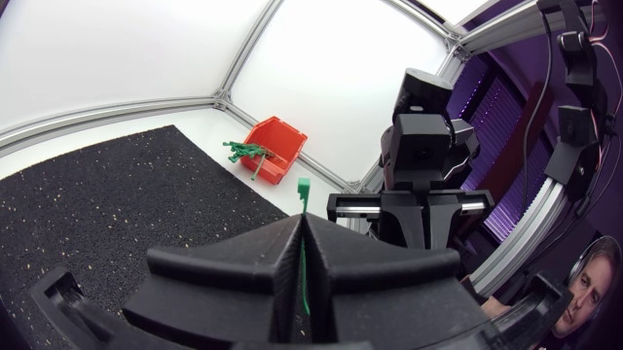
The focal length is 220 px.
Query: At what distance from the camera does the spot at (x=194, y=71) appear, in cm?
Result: Approx. 66.7 centimetres
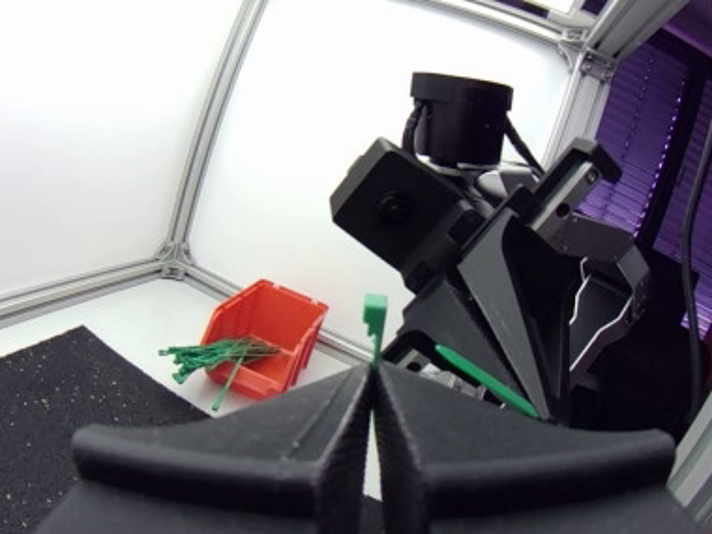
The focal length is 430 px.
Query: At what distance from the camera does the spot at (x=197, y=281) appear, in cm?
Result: Approx. 94.8 centimetres
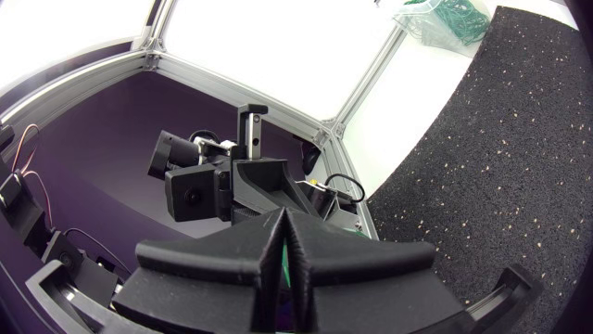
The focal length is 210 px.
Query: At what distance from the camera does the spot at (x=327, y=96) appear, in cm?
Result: Approx. 72.2 centimetres
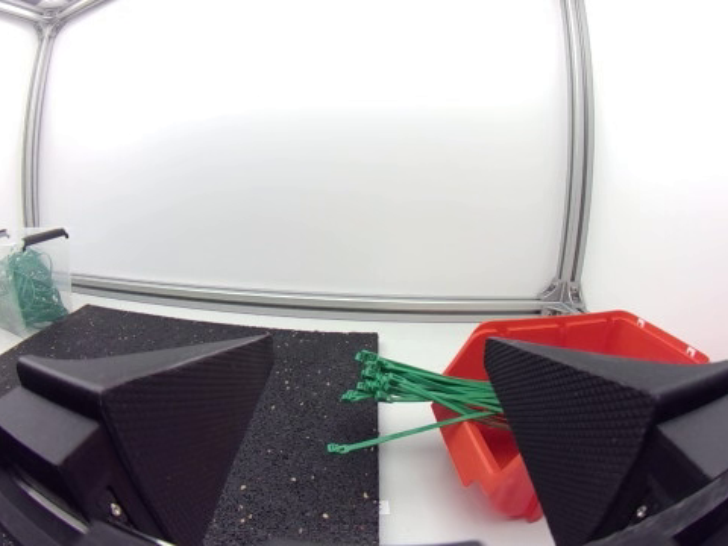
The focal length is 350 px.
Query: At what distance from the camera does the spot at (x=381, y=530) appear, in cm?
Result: Approx. 20.8 centimetres
